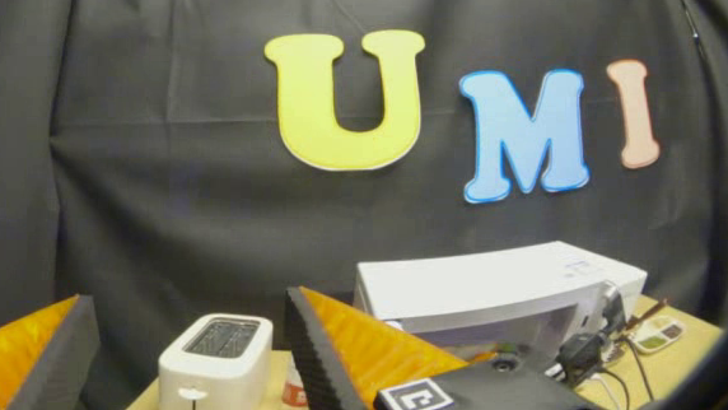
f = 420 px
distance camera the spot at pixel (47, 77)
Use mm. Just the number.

652

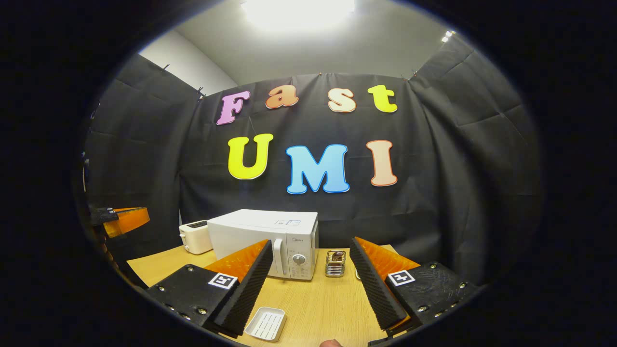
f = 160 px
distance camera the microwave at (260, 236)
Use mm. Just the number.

451

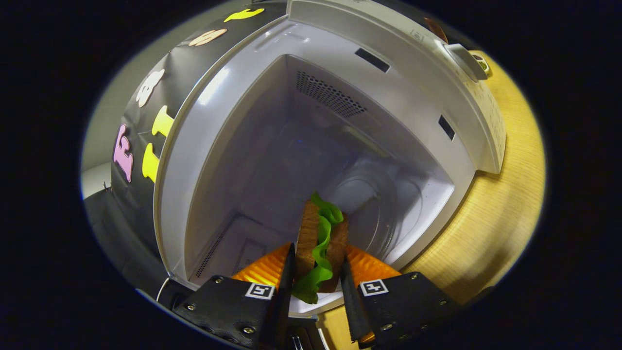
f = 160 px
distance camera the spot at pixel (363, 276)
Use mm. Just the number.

76

